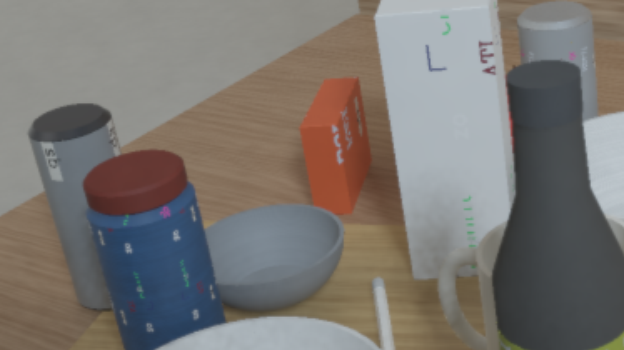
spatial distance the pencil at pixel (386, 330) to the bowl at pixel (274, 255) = 13.3cm.
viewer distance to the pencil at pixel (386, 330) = 72.7cm.
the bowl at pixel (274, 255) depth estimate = 83.3cm.
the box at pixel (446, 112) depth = 72.9cm.
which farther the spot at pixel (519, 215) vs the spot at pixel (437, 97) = The spot at pixel (437, 97).
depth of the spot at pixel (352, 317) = 76.1cm.
